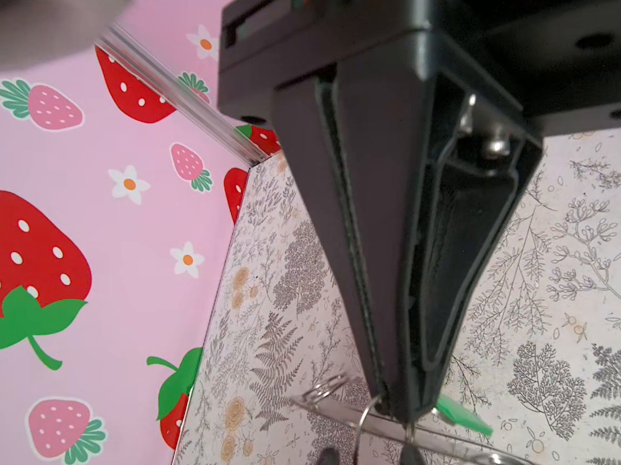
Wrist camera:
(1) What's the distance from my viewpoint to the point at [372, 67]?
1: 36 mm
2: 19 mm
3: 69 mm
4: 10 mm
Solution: 3
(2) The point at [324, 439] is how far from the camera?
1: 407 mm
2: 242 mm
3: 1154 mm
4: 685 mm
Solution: 1
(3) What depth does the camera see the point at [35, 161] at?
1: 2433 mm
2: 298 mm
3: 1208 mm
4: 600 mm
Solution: 4
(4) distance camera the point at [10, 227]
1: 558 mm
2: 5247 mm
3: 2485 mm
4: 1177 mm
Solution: 1
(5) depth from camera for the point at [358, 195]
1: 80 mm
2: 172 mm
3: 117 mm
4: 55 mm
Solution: 1
